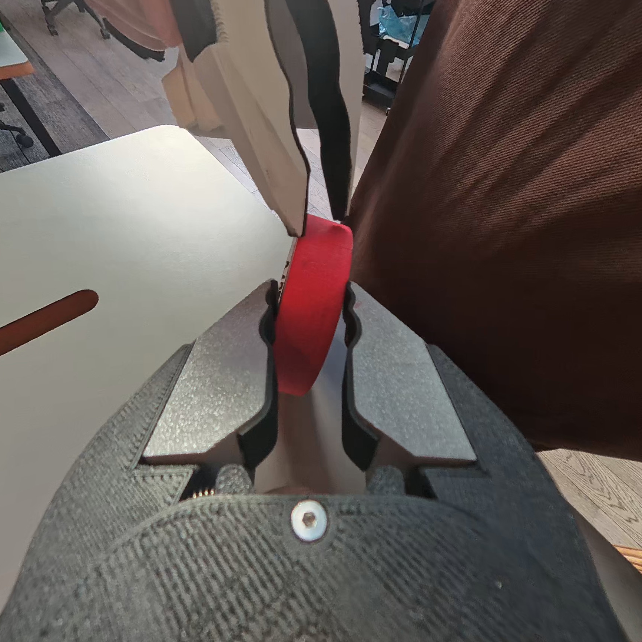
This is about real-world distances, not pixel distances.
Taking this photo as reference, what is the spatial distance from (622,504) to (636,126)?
5.228 feet

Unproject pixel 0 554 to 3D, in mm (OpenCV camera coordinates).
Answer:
(-152, 110, 140)

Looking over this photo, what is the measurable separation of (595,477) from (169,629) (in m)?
1.635

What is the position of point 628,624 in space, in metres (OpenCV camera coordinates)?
(0.153, 0.151, 0.161)

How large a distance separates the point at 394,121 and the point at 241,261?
0.171 meters

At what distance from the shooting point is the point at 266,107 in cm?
9.1

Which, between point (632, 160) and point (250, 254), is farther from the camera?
point (250, 254)

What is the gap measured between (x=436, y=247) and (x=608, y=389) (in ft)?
0.410

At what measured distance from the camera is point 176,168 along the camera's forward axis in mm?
278

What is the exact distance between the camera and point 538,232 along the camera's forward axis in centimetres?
15.4

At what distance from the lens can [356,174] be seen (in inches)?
73.62

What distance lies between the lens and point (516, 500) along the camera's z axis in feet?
0.192

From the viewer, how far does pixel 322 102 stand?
0.385ft

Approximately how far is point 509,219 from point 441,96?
93 millimetres

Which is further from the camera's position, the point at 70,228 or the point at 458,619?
the point at 70,228

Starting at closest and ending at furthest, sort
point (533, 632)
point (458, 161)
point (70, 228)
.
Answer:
point (533, 632) → point (458, 161) → point (70, 228)

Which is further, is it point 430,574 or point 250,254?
point 250,254

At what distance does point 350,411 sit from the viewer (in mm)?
74

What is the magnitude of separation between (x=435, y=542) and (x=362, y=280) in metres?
0.244

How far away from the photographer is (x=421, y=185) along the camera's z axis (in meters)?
0.204

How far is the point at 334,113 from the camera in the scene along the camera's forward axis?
118 mm

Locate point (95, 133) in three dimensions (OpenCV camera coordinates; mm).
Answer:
(-1419, -1186, 1781)

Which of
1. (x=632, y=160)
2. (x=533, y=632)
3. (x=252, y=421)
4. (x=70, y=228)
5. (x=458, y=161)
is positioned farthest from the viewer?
(x=70, y=228)
